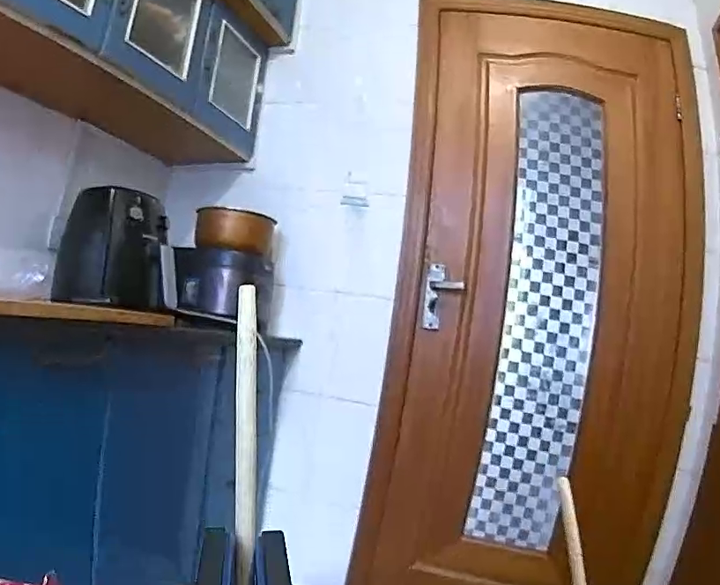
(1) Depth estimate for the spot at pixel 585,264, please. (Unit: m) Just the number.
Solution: 1.416
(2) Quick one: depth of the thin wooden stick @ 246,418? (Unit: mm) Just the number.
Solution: 139
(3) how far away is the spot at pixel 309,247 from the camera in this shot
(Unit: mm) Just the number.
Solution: 1586
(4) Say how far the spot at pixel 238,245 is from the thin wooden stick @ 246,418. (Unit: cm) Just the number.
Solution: 132.3
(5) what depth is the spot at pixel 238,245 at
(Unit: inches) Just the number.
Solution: 55.9
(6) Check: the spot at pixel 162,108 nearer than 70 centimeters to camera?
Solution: no
